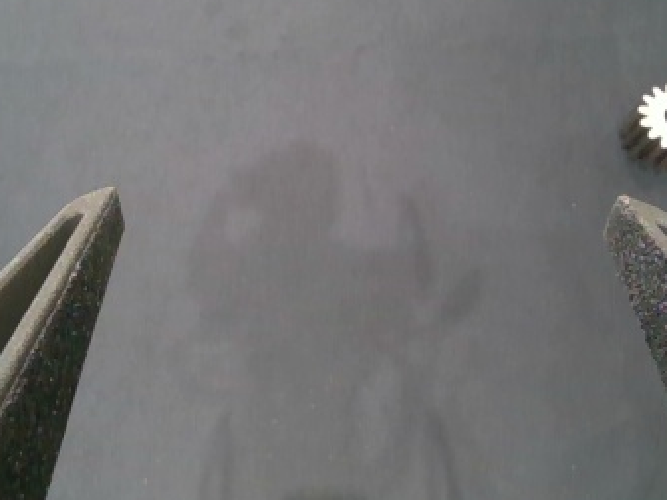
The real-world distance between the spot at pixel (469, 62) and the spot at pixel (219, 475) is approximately 0.281 metres.
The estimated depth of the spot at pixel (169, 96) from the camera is 0.388 metres.
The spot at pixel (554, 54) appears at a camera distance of 0.404 metres.
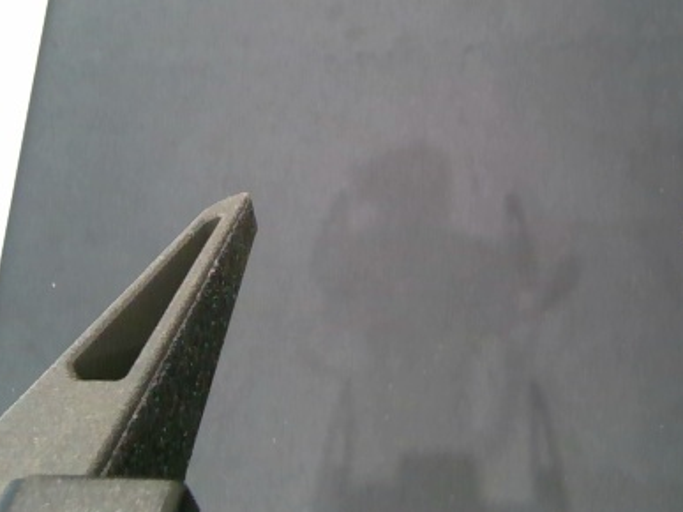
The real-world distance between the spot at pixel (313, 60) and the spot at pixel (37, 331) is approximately 0.239 metres.
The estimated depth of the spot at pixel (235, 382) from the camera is 0.342 metres.
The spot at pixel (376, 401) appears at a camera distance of 0.326 metres.
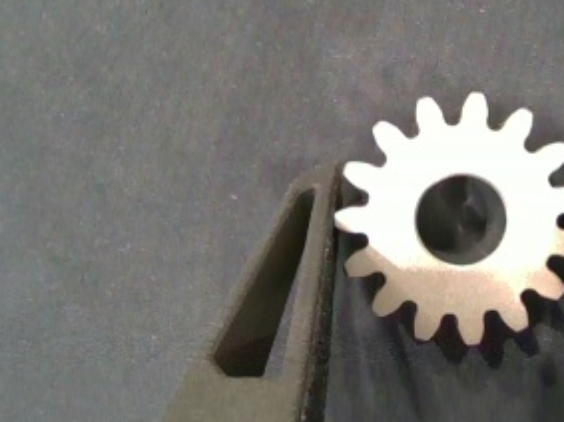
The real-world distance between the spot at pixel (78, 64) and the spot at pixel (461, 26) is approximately 0.078 metres.
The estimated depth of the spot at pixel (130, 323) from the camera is 0.142 metres.
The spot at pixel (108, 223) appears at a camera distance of 0.141 metres.
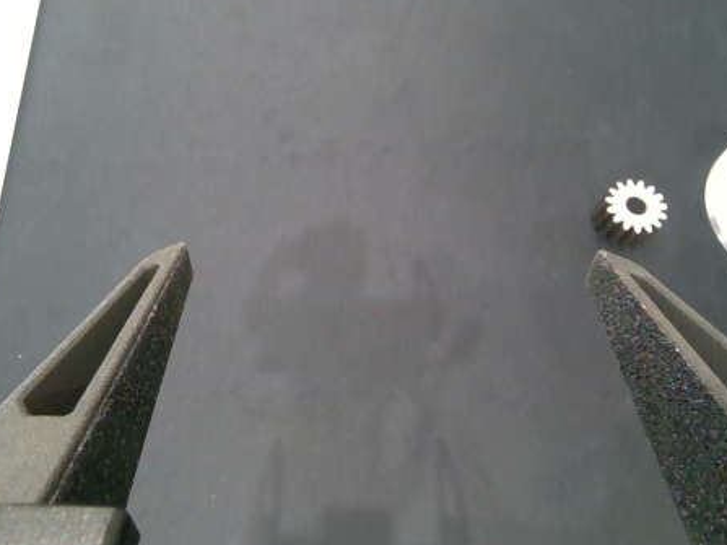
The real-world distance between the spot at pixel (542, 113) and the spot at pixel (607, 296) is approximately 0.358 metres.
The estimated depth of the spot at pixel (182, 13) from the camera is 0.467 metres.
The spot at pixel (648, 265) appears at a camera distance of 0.389 metres.
